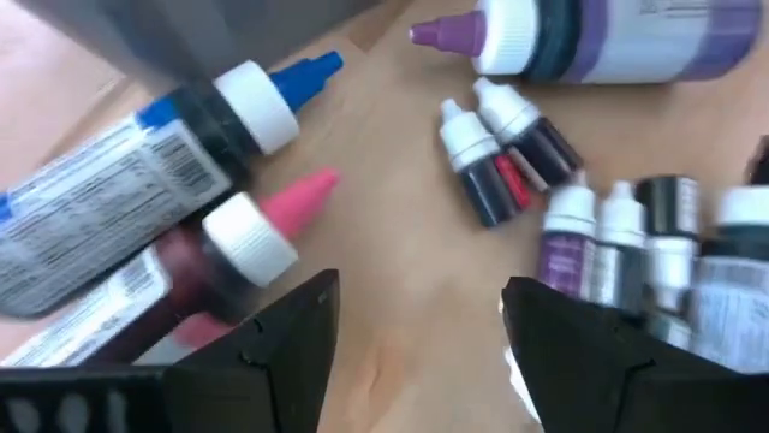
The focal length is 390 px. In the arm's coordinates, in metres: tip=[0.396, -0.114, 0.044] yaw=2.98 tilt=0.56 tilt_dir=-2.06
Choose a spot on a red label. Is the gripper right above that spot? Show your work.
Red label: pixel (508, 170)
Spot straight below the gripper: (401, 288)
Gap right in the picture ≈ 0.034 m
Gap up in the picture ≈ 0.040 m
Picture right, in the arm's axes = (cos(yaw), sin(yaw)) = (cos(2.98), sin(2.98)) = (-0.987, 0.161)
Picture up, in the arm's axes = (-sin(yaw), cos(yaw)) = (-0.161, -0.987)
Move = gap right × picture right + gap up × picture up = 0.034 × (-0.987, 0.161) + 0.040 × (-0.161, -0.987) = (-0.040, -0.034) m
New position = tip + move = (0.396, -0.114) + (-0.040, -0.034) = (0.356, -0.148) m
Distance to move = √((-0.040)² + (-0.034)²) = 0.052 m
Lined up (within 0.02 m)? 0.052 ≥ 0.02, so no
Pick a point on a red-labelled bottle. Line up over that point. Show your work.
Red-labelled bottle: pixel (201, 271)
Spot straight below the gripper: (401, 288)
Gap right in the picture ≈ -0.060 m
Gap up in the picture ≈ 0.005 m
Picture right, in the arm's axes = (cos(yaw), sin(yaw)) = (cos(2.98), sin(2.98)) = (-0.987, 0.161)
Picture up, in the arm's axes = (-sin(yaw), cos(yaw)) = (-0.161, -0.987)
Move = gap right × picture right + gap up × picture up = -0.060 × (-0.987, 0.161) + 0.005 × (-0.161, -0.987) = (0.058, -0.015) m
New position = tip + move = (0.396, -0.114) + (0.058, -0.015) = (0.454, -0.129) m
Distance to move = √(0.058² + (-0.015)²) = 0.060 m
Lined up already (within 0.02 m)? 0.060 ≥ 0.02, so no
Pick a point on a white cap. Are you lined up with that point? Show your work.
White cap: pixel (246, 88)
Spot straight below the gripper: (401, 288)
Gap right in the picture ≈ -0.051 m
Gap up in the picture ≈ 0.058 m
Picture right, in the arm's axes = (cos(yaw), sin(yaw)) = (cos(2.98), sin(2.98)) = (-0.987, 0.161)
Picture up, in the arm's axes = (-sin(yaw), cos(yaw)) = (-0.161, -0.987)
Move = gap right × picture right + gap up × picture up = -0.051 × (-0.987, 0.161) + 0.058 × (-0.161, -0.987) = (0.041, -0.065) m
New position = tip + move = (0.396, -0.114) + (0.041, -0.065) = (0.437, -0.179) m
Distance to move = √(0.041² + (-0.065)²) = 0.077 m
Lined up (within 0.02 m)? 0.077 ≥ 0.02, so no
